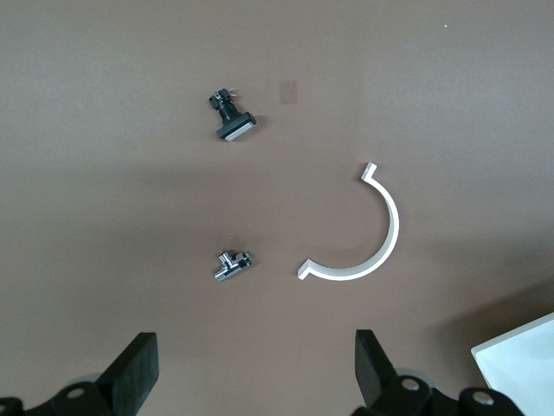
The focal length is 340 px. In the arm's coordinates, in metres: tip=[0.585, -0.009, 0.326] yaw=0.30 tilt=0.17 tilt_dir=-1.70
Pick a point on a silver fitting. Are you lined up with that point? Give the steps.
Silver fitting: pixel (231, 266)
Where the gripper would land: (288, 199)
Gap right in the picture ≈ -0.085 m
Gap up in the picture ≈ -0.098 m
Picture right, in the arm's axes = (cos(yaw), sin(yaw)) = (cos(0.30), sin(0.30)) = (0.955, 0.296)
Picture up, in the arm's axes = (-sin(yaw), cos(yaw)) = (-0.296, 0.955)
Move = gap right × picture right + gap up × picture up = -0.085 × (0.955, 0.296) + (-0.098) × (-0.296, 0.955) = (-0.052, -0.119) m
New position = tip + move = (0.585, -0.009) + (-0.052, -0.119) = (0.533, -0.128) m
Distance to move = √((-0.052)² + (-0.119)²) = 0.130 m
Lined up (within 0.02 m)? 0.130 ≥ 0.02, so no
